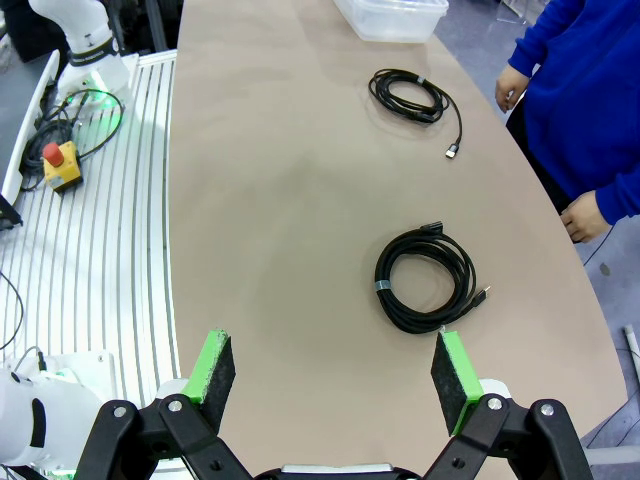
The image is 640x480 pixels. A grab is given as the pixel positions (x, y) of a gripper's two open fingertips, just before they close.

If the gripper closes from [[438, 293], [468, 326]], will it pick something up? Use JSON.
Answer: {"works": true}

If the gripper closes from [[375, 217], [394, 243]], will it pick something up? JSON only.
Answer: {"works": false, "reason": "finger_hits_object"}

